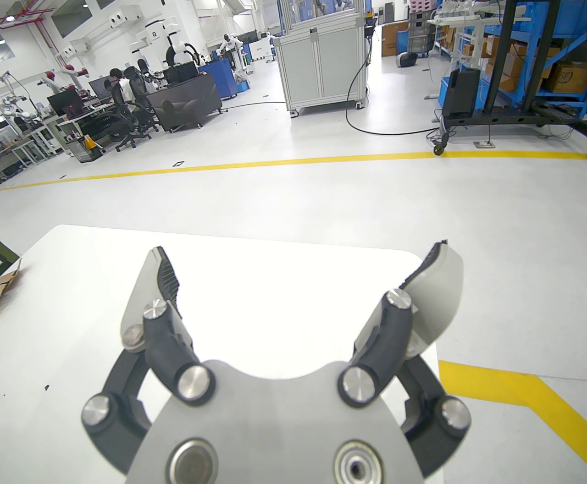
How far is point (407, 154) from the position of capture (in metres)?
1.644

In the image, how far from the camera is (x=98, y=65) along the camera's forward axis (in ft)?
15.969

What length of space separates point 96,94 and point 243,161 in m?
2.617

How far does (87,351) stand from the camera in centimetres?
32.0

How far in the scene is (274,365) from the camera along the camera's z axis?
0.255 m

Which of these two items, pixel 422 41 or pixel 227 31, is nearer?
pixel 422 41

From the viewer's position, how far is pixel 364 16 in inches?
80.45

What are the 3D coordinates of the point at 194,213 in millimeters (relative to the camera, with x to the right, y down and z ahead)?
(-725, -146, 1691)

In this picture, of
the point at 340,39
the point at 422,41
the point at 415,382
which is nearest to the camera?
the point at 415,382

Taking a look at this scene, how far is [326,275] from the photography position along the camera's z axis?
0.323 metres

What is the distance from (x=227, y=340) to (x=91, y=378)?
21.3 cm

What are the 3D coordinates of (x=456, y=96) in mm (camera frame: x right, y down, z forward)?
(1164, -936, 1403)

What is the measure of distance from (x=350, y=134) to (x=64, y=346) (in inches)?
93.48

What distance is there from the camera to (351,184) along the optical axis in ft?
5.044

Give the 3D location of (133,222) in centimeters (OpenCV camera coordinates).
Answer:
(-127.4, -8.2, 176.3)

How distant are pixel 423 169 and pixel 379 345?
1.733 m

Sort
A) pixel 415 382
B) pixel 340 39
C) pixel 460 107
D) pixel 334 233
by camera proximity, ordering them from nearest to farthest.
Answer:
1. pixel 415 382
2. pixel 334 233
3. pixel 460 107
4. pixel 340 39

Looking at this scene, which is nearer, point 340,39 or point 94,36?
point 340,39

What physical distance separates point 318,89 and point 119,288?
289.8cm

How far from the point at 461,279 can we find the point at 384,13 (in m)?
6.557

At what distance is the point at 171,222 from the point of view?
5.439 ft

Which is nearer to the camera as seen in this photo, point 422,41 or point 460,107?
point 460,107

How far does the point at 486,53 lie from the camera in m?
1.716
